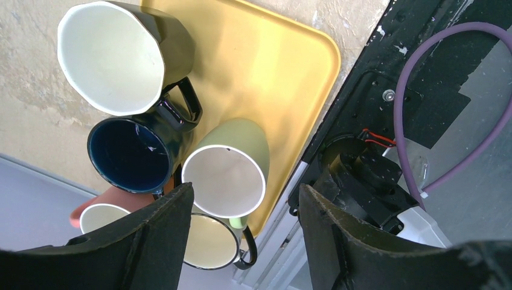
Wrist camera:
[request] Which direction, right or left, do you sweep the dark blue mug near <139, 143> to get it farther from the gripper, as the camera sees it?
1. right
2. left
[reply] 2. left
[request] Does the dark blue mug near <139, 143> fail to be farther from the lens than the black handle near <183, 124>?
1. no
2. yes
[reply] 1. no
